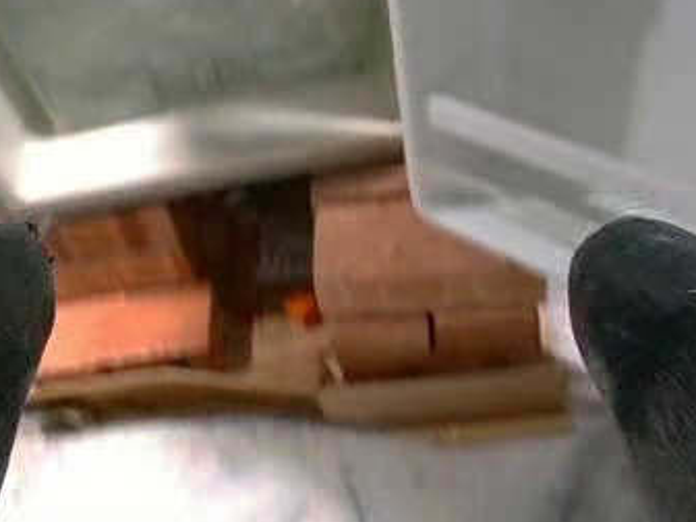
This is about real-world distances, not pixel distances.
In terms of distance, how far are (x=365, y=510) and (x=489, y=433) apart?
147 mm

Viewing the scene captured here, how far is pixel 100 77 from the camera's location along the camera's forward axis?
0.805 metres

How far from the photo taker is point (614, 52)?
0.535 metres

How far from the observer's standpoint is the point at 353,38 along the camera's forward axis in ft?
2.675

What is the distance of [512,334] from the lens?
2.741 feet

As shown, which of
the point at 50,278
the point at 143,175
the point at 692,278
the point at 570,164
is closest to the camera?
the point at 692,278

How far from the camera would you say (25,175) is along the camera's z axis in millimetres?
811

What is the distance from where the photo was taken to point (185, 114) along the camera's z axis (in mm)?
838

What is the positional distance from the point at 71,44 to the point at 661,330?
775 mm

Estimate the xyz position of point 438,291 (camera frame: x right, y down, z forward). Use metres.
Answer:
(0.081, 0.027, 0.789)

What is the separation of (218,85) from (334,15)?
5.35 inches

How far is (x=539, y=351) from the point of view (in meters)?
0.855

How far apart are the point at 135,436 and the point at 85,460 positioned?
5.9 centimetres

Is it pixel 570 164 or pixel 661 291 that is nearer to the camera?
pixel 661 291

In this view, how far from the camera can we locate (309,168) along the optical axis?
0.824 metres

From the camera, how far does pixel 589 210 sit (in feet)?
1.893

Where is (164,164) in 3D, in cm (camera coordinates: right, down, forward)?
(-17.9, -9.3, 80.5)

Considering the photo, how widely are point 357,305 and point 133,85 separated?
0.309 m

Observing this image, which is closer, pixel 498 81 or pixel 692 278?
pixel 692 278

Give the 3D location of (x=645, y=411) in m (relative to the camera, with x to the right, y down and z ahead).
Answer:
(0.030, 0.015, 0.089)

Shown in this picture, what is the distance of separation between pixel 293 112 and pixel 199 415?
345 millimetres

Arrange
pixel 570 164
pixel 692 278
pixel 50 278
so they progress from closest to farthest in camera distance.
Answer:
1. pixel 692 278
2. pixel 50 278
3. pixel 570 164

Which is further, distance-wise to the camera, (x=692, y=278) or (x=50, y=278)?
(x=50, y=278)
